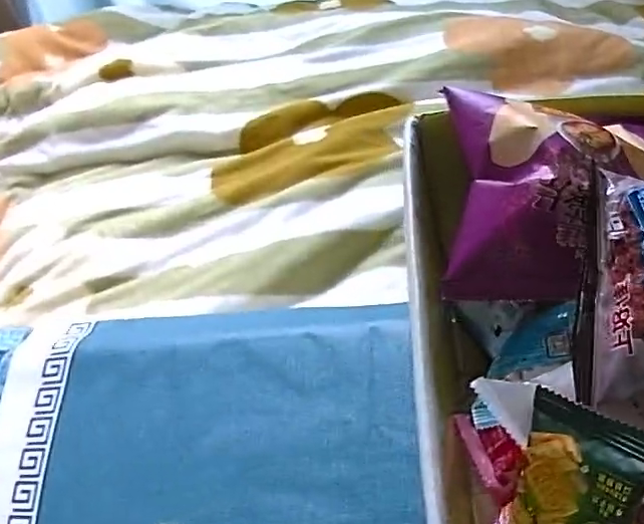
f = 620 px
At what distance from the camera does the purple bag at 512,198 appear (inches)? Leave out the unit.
10.9

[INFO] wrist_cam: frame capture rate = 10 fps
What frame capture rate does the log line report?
10 fps

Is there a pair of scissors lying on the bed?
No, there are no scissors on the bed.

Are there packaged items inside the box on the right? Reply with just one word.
Yes

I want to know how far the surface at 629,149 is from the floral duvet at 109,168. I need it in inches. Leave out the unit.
32.3

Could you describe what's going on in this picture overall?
An open box filled with colourful packets sits on the right side of the scene. Beside it is a blue cloth with a white border in a dark key pattern, and behind that is a striped bedcover with large orange and brown flower shapes.

